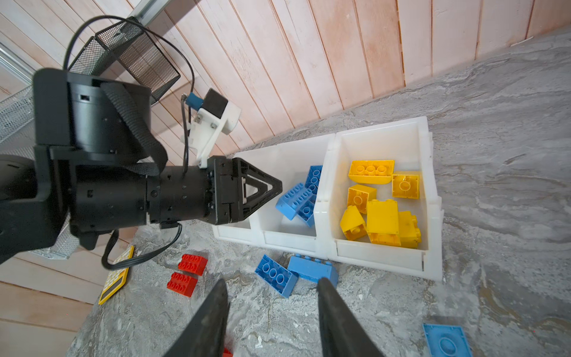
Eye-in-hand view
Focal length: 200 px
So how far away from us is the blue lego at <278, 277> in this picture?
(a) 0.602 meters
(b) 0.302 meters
b
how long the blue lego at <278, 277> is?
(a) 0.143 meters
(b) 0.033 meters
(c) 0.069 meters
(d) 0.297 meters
c
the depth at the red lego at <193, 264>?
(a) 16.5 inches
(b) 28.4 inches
a
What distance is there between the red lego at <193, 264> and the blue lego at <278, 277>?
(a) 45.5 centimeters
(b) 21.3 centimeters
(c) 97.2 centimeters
b
